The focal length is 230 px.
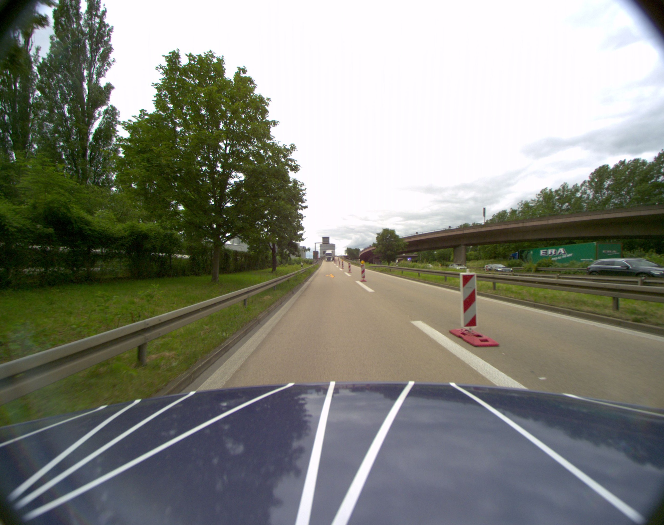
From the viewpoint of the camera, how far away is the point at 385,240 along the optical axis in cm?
4354

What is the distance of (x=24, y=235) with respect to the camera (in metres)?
7.83

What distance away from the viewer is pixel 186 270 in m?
16.8

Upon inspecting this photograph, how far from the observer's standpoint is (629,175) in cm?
4540

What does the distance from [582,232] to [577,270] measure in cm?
2429

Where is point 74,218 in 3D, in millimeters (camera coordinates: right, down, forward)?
(-10170, -1826, 9180)

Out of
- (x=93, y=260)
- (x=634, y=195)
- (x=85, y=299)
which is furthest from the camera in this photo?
(x=634, y=195)

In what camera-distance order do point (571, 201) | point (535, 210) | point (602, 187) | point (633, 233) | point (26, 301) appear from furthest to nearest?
point (535, 210)
point (571, 201)
point (602, 187)
point (633, 233)
point (26, 301)

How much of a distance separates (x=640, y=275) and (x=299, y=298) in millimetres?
20662

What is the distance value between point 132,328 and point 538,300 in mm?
11420

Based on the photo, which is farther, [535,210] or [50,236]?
[535,210]

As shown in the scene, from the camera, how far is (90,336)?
4097mm

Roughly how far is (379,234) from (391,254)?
17.3 ft

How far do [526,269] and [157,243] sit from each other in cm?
3750

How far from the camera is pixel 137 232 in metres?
12.1

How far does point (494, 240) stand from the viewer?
148ft

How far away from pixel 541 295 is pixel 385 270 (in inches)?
708

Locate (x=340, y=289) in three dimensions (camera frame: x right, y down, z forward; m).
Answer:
(0.46, 1.49, 14.12)

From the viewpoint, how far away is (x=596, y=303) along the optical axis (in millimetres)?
6940

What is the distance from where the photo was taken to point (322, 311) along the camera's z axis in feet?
26.1

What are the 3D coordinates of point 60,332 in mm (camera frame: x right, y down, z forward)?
(-5501, 1353, 4701)

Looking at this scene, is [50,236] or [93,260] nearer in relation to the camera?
[50,236]

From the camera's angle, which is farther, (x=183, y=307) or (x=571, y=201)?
(x=571, y=201)
